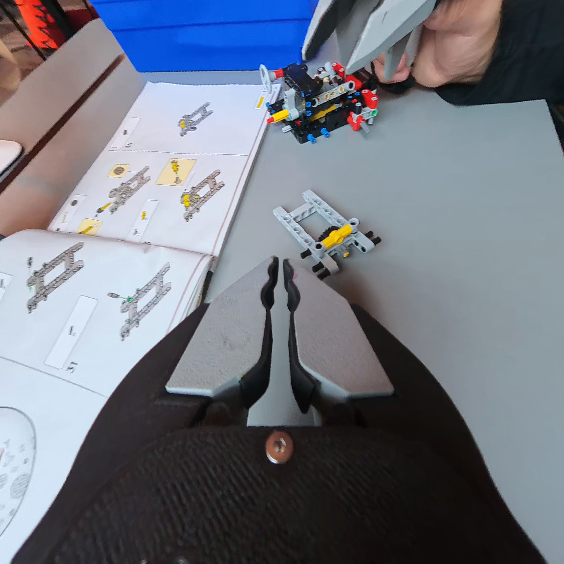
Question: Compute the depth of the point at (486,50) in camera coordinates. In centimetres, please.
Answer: 21.3 centimetres.

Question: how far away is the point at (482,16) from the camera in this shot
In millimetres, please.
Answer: 185 millimetres.

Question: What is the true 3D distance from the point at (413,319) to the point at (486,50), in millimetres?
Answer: The distance is about 257 millimetres.

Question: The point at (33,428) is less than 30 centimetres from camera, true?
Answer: Yep

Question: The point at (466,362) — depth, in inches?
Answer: About 6.0 inches from the camera.

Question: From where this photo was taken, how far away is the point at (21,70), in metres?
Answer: The depth is 1.904 metres.

